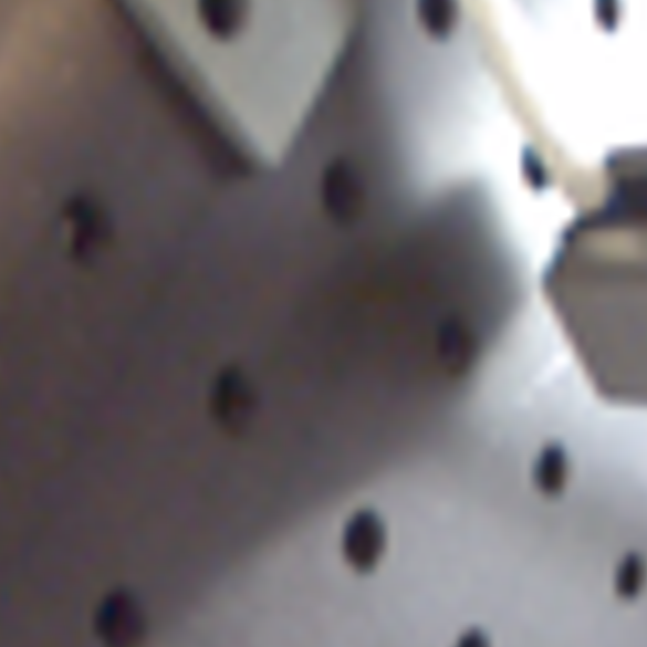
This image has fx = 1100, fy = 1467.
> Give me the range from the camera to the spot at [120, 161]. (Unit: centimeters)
12.2 cm, roughly.
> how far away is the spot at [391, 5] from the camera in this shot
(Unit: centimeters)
The camera is 14.1 cm from the spot at [391, 5].
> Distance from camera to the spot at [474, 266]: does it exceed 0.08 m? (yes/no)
Yes
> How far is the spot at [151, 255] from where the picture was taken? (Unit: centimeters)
That's 12.5 cm.
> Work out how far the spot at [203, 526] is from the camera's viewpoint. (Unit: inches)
5.1 in from the camera.
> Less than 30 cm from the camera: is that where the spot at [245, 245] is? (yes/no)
Yes
